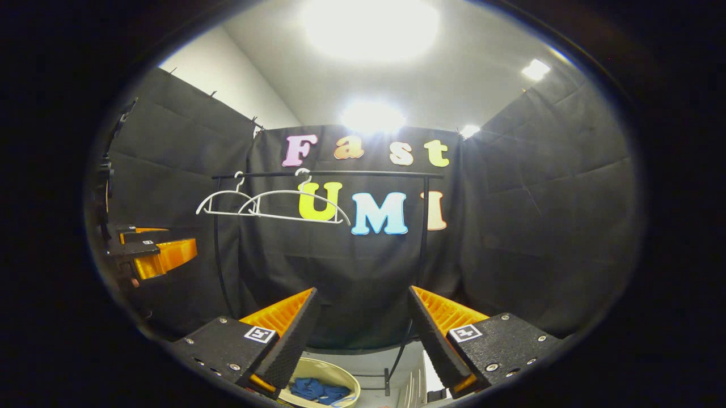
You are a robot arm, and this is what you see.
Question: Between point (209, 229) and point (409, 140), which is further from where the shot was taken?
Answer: point (409, 140)

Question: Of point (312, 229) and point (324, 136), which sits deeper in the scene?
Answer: point (324, 136)

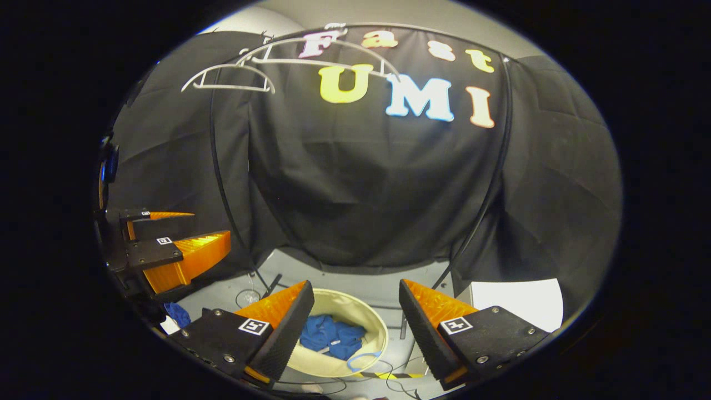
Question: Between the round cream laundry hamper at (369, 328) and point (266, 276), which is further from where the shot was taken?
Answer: point (266, 276)

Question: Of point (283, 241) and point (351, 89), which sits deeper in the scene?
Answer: point (283, 241)

